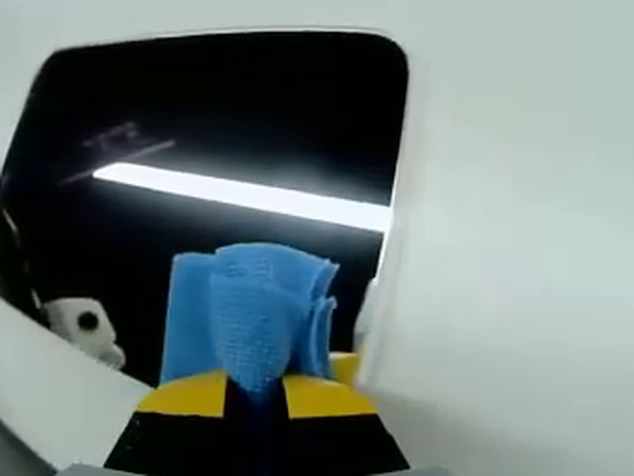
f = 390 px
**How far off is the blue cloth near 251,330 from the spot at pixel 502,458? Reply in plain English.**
Taking depth into account, the spot at pixel 502,458 and the blue cloth near 251,330 are 10.7 cm apart.

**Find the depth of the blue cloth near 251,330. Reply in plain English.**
From the lens, the blue cloth near 251,330 is about 10.7 cm away.

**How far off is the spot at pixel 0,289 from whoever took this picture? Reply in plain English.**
Measured from the camera, the spot at pixel 0,289 is 17.3 cm away.

